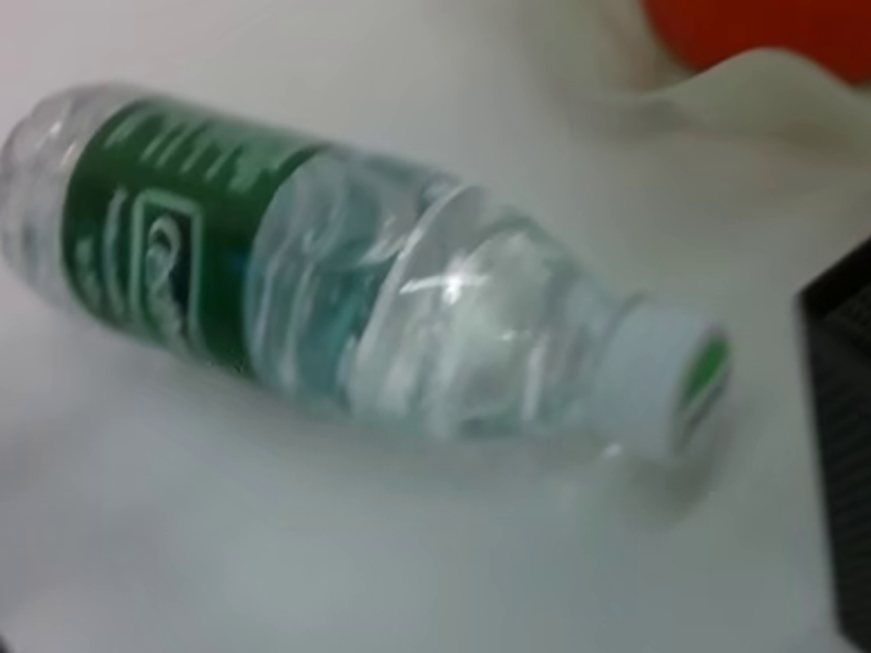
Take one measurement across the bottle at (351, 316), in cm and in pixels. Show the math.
Actual size ≈ 5.7 cm
Endpoints: (326, 412), (393, 158)
Apparent size = √((393 - 326)² + (412 - 158)²) = 263 px
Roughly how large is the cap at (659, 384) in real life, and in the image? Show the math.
Actual size ≈ 3.2 cm
Endpoints: (637, 453), (684, 313)
Apparent size = √((684 - 637)² + (453 - 313)²) = 148 px
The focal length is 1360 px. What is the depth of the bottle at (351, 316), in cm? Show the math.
Distance = focal length · actual size / apparent size = 1360 · 5.7 / 263 = 29.5 cm
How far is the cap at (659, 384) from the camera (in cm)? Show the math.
Distance = focal length · actual size / apparent size = 1360 · 3.2 / 148 = 29.4 cm
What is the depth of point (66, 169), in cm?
31.3
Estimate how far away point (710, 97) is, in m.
0.33
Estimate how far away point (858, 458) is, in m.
0.20
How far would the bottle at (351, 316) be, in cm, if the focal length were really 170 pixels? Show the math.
Distance = focal length · actual size / apparent size = 170 · 5.7 / 263 = 3.7 cm
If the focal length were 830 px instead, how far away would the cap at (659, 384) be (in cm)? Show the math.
Distance = focal length · actual size / apparent size = 830 · 3.2 / 148 = 17.9 cm
